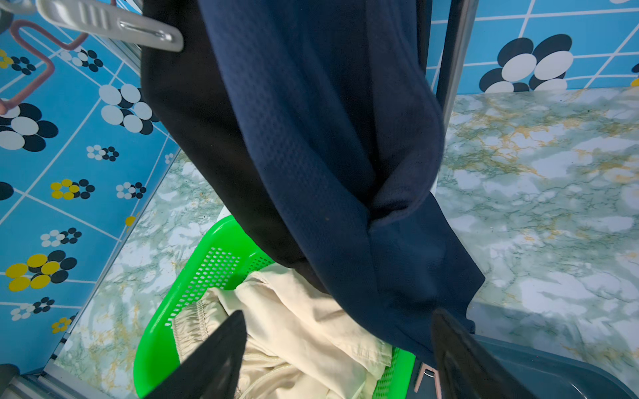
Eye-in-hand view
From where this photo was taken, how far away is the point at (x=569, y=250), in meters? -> 0.343 m
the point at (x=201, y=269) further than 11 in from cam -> Yes
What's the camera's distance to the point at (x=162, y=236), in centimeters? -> 55.3 cm
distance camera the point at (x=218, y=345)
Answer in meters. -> 0.071 m
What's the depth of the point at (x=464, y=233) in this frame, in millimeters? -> 391 mm
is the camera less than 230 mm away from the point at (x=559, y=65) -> No
